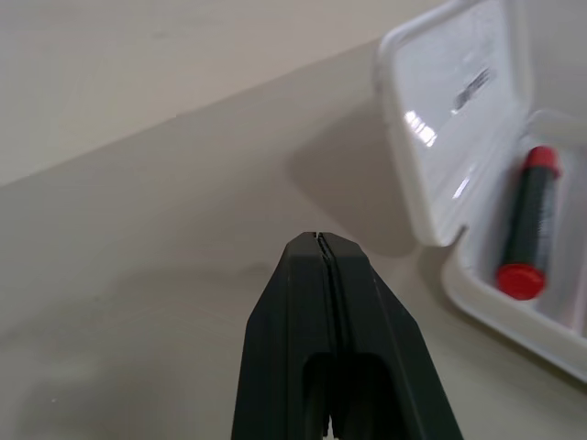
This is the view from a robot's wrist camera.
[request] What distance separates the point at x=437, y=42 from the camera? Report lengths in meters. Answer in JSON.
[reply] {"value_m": 0.147}
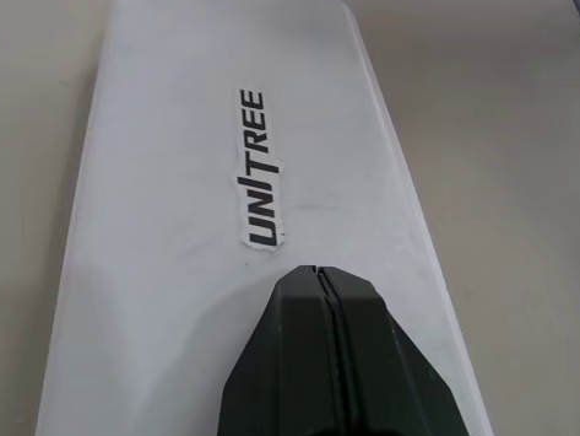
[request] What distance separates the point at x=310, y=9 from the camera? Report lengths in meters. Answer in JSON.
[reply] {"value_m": 0.158}
